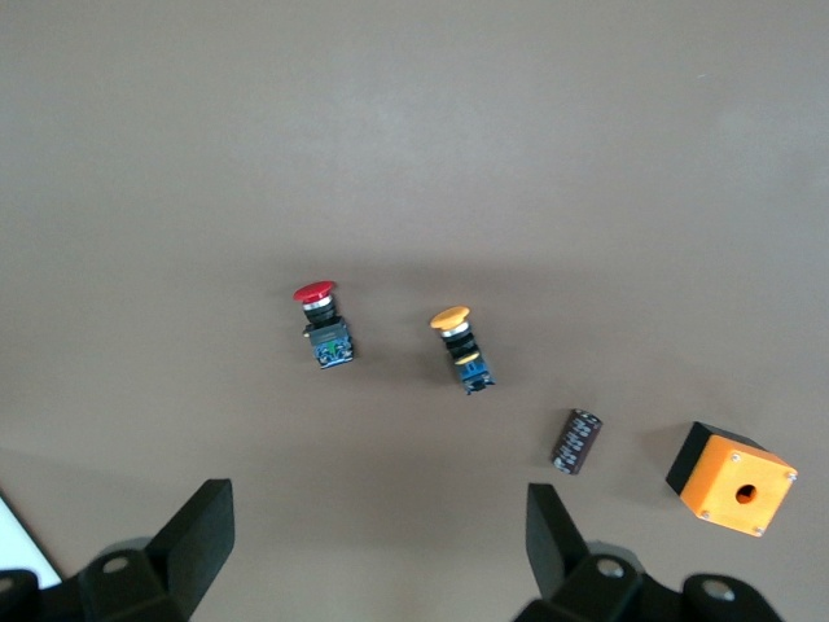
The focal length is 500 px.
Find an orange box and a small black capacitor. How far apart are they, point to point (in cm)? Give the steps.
Orange box: at (732, 477), depth ≈ 47.4 cm
Small black capacitor: at (578, 441), depth ≈ 50.2 cm
Gap in the image plane ≈ 14.2 cm
Depth gap = 50.2 - 47.4 = 2.8 cm
Total distance = √(gap in the image plane² + depth gap²) = √(14.2² + 2.8²) = 14.5 cm
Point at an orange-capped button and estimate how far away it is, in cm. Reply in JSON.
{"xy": [460, 344], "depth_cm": 47.5}
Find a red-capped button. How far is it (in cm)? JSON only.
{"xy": [321, 322], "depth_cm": 47.0}
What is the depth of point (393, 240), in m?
0.477
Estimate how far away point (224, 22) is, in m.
0.431
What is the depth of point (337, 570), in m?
0.563
